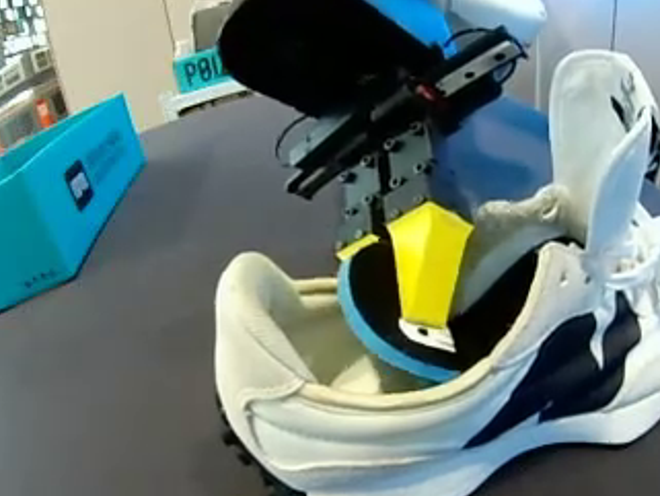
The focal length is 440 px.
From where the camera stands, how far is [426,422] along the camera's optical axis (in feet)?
0.414

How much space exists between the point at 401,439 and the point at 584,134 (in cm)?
13.3

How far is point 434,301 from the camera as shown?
0.472 ft

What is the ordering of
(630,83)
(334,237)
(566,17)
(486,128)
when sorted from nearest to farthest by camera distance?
1. (630,83)
2. (334,237)
3. (486,128)
4. (566,17)

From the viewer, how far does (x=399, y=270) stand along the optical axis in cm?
14.8

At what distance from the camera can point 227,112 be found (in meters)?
0.909

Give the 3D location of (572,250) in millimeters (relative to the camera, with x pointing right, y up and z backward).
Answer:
(77, 2, -124)

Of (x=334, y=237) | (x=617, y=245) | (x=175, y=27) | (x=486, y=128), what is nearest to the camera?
(x=617, y=245)

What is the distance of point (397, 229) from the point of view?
153mm

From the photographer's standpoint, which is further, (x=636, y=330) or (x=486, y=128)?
(x=486, y=128)

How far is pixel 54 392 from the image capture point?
288mm

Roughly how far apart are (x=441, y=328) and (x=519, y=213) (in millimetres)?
63

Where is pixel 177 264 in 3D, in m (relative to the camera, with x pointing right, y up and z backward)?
(-0.144, -0.010, -0.396)

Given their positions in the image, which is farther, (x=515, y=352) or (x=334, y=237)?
(x=334, y=237)

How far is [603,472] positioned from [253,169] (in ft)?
1.652

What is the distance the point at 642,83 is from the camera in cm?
10.9

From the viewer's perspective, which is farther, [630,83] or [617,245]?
[617,245]

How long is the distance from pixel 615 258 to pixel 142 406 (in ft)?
0.915

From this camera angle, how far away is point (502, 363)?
12.0 centimetres

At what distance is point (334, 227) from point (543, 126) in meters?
0.367

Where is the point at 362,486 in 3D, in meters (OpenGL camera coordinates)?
(0.010, -0.090, -0.148)

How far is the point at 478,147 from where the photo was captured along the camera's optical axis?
19.67 inches

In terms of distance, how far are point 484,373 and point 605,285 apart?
66 mm
